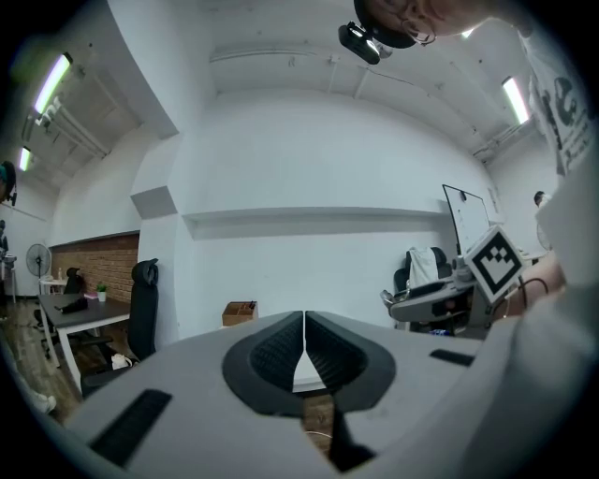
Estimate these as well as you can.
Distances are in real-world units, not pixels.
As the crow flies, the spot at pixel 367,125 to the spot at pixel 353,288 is 1.570 m.
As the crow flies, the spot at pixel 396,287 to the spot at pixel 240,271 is 1.253 m.
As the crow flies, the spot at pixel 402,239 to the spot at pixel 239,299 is 1.439 m.
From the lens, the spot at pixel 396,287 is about 1.023 m away.
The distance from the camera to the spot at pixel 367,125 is 1.136 m.
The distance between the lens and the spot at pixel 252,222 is 1.025 m.
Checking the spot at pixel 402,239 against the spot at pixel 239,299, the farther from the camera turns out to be the spot at pixel 402,239.
